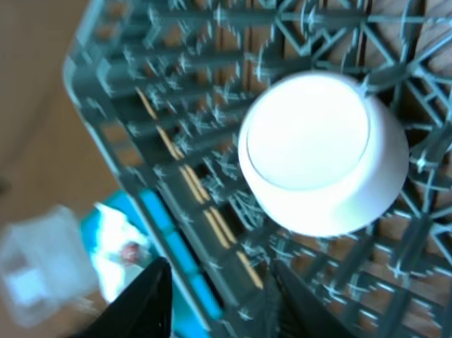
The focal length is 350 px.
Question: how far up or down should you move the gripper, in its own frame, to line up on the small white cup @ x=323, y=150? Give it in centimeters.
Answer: 2.7 cm down.

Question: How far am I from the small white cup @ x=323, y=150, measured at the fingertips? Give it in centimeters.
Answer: Roughly 15.8 cm.

